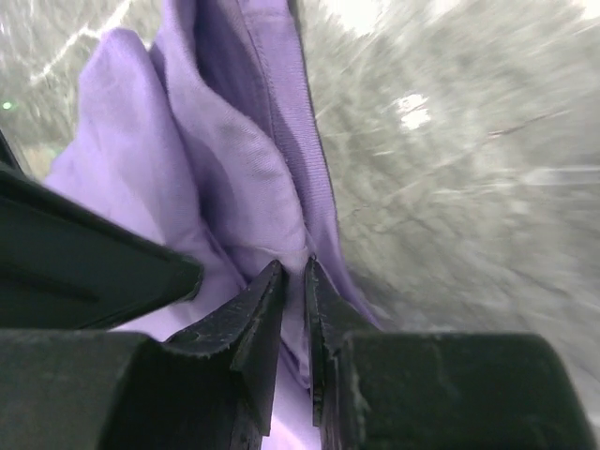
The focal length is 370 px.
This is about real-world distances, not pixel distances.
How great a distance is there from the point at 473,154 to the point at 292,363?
0.115 m

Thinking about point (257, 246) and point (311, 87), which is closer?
point (311, 87)

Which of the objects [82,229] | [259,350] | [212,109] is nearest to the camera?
[259,350]

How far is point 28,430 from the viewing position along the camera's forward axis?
29 millimetres

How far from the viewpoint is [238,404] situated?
0.066 meters

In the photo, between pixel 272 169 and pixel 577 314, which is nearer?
pixel 577 314

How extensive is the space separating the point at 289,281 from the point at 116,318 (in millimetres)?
65

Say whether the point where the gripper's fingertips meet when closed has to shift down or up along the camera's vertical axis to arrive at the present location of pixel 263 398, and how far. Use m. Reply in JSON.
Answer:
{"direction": "down", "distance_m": 0.027}

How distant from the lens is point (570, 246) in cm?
9.9

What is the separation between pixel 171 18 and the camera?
134 millimetres

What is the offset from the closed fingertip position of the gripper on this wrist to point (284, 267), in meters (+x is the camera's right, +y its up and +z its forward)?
(-0.004, 0.000, 0.002)

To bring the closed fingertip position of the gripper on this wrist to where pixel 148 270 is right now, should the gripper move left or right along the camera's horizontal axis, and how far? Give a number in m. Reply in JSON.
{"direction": "left", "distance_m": 0.049}

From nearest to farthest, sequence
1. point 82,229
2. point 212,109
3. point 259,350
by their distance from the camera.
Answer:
point 259,350 → point 82,229 → point 212,109

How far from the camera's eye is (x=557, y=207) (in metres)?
0.098

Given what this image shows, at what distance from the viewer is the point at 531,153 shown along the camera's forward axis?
0.322 feet

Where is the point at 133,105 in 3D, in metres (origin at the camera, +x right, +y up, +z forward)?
(-0.074, 0.050, 0.156)

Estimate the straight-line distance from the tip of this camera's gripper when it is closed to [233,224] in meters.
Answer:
0.032

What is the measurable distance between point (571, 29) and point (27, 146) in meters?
0.395

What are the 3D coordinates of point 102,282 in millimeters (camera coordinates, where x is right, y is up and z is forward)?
(-65, -19, 116)

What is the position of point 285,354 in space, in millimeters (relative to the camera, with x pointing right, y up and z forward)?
(-10, -59, 164)

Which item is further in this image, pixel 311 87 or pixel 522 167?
pixel 311 87

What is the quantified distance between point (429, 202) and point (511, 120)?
1.32 inches

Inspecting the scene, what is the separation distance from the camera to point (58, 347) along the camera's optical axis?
0.033 meters

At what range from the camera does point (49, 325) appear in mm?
105

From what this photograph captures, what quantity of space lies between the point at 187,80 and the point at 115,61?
0.042 meters

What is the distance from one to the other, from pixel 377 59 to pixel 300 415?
0.470 feet

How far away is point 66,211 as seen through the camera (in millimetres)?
111
